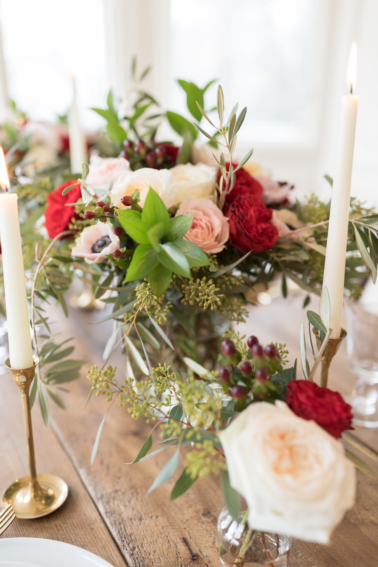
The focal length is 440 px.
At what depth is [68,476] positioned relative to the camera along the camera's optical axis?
2.09 feet

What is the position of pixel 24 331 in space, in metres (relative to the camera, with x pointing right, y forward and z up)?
(-0.19, 0.51, -0.06)

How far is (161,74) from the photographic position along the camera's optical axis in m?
2.61

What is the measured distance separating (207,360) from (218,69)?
7.72 ft

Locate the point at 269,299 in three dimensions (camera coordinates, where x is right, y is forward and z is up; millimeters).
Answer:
(227, 1227, -44)

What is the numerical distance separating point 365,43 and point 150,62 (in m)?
1.19

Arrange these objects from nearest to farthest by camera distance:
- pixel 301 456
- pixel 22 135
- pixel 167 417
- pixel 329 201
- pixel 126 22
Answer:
pixel 301 456
pixel 167 417
pixel 329 201
pixel 22 135
pixel 126 22

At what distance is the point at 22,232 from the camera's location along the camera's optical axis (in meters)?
0.80

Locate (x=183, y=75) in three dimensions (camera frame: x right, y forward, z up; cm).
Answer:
(-4, 265, 127)

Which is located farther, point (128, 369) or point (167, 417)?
point (128, 369)

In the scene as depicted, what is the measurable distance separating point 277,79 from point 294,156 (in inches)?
18.3

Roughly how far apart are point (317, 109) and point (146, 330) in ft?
8.09

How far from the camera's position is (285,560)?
1.51ft

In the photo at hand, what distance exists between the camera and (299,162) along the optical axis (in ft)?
9.29

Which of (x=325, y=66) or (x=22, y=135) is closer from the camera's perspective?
(x=22, y=135)

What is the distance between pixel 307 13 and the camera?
249cm

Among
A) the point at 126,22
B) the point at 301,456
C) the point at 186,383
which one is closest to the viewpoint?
the point at 301,456

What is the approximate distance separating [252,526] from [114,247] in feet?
1.15

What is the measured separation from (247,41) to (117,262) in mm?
2473

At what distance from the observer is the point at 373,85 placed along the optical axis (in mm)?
2301

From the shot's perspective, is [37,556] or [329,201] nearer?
[37,556]

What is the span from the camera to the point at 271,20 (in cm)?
251

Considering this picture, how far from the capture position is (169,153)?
2.52 feet
